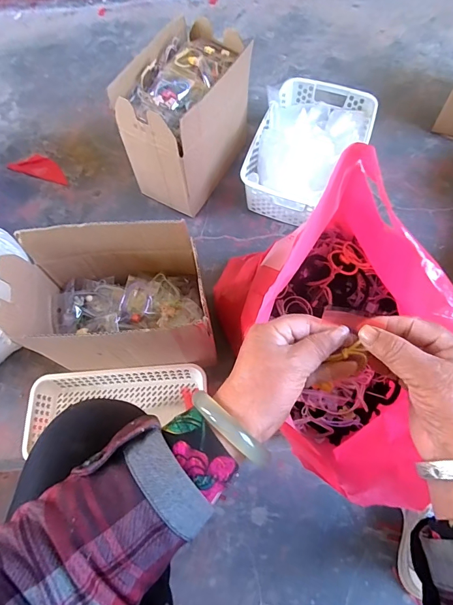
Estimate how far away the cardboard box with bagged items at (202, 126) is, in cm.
70.3
